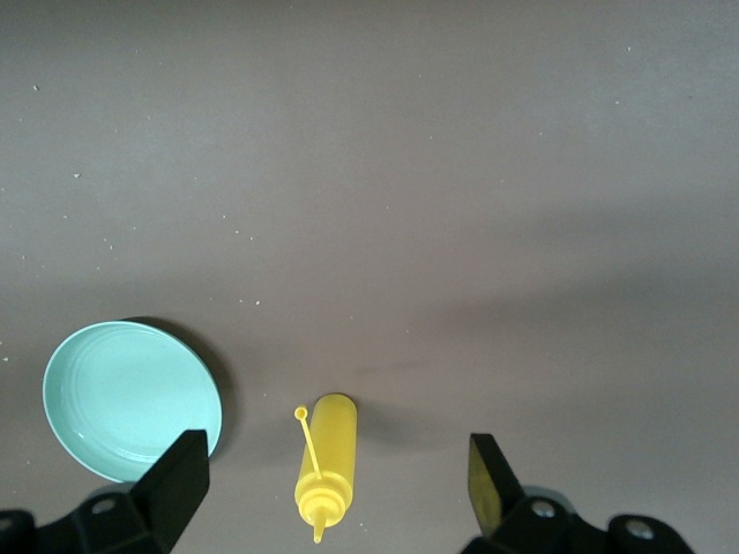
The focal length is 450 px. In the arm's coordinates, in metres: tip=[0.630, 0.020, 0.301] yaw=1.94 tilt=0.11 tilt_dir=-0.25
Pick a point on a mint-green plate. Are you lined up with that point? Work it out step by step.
Mint-green plate: at (127, 387)
Going straight down, the gripper lands at: (377, 277)
Gap right in the picture ≈ -0.282 m
Gap up in the picture ≈ -0.126 m
Picture right, in the arm's axes = (cos(yaw), sin(yaw)) = (cos(1.94), sin(1.94)) = (-0.361, 0.933)
Picture up, in the arm's axes = (-sin(yaw), cos(yaw)) = (-0.933, -0.361)
Move = gap right × picture right + gap up × picture up = -0.282 × (-0.361, 0.933) + (-0.126) × (-0.933, -0.361) = (0.219, -0.218) m
Target = tip + move = (0.630, 0.020) + (0.219, -0.218) = (0.849, -0.198) m
Length of the move = √(0.219² + (-0.218)²) = 0.309 m
Lined up (within 0.02 m)? 0.309 ≥ 0.02, so no
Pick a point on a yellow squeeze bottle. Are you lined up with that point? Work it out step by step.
Yellow squeeze bottle: at (325, 489)
Going straight down, the gripper lands at: (377, 277)
Gap right in the picture ≈ -0.038 m
Gap up in the picture ≈ -0.144 m
Picture right, in the arm's axes = (cos(yaw), sin(yaw)) = (cos(1.94), sin(1.94)) = (-0.361, 0.933)
Picture up, in the arm's axes = (-sin(yaw), cos(yaw)) = (-0.933, -0.361)
Move = gap right × picture right + gap up × picture up = -0.038 × (-0.361, 0.933) + (-0.144) × (-0.933, -0.361) = (0.148, 0.017) m
Target = tip + move = (0.630, 0.020) + (0.148, 0.017) = (0.778, 0.037) m
Length of the move = √(0.148² + 0.017²) = 0.149 m
Lined up (within 0.02 m)? 0.149 ≥ 0.02, so no
